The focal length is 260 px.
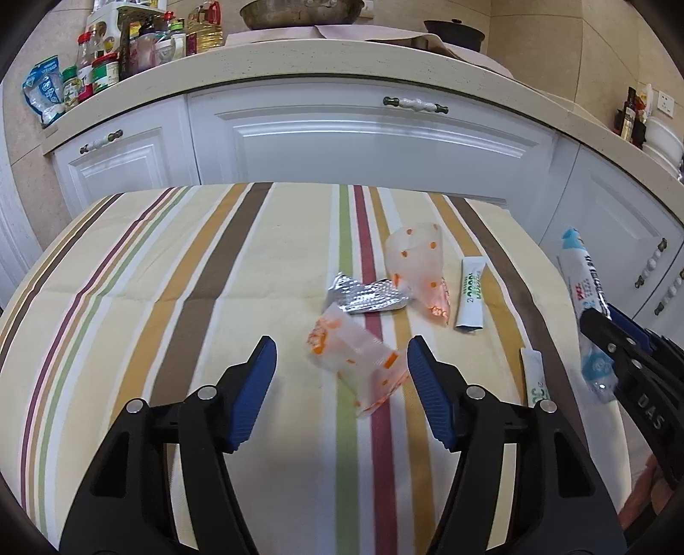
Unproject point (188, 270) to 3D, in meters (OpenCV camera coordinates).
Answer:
(-0.145, -0.006, 0.217)

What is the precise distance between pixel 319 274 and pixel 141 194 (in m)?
0.38

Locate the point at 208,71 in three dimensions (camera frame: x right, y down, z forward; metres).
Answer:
(-0.205, -0.312, 0.272)

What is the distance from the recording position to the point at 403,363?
5.38 inches

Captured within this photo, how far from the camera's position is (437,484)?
0.342 ft

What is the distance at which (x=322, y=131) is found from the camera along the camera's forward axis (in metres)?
0.40

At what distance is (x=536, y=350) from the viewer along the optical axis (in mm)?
167

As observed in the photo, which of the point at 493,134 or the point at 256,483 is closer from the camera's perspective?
the point at 256,483

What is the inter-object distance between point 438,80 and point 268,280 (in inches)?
16.13

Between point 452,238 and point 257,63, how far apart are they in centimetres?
36.9

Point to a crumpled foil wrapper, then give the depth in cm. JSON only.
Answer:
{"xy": [367, 296], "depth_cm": 18.8}

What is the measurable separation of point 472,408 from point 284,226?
245 millimetres

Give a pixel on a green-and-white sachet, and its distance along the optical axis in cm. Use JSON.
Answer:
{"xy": [470, 299], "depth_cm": 19.2}

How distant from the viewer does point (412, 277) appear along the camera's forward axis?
17.8cm

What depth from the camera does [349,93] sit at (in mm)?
349

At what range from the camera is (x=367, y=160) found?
44.3 centimetres

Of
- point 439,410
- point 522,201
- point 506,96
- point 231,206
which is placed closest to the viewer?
point 439,410

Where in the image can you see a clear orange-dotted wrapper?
(355, 363)

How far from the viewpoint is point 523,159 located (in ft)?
1.50

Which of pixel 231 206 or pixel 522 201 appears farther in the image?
pixel 522 201
